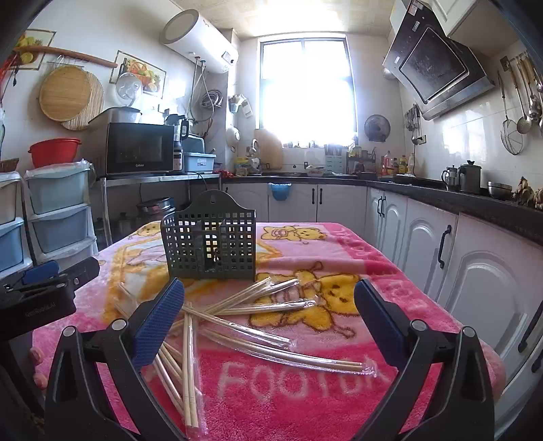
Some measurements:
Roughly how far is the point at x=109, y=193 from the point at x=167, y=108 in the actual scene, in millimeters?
Approximately 936 millimeters.
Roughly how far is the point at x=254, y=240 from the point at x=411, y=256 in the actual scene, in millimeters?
Approximately 687 millimeters.
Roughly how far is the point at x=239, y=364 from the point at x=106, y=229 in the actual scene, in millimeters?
Approximately 910 millimeters.
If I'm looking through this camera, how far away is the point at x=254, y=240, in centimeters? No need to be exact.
Somewhere near 36 centimeters.
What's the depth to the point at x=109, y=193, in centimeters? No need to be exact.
That's 105 centimeters.
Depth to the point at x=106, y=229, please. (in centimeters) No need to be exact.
I'd say 74 centimeters.
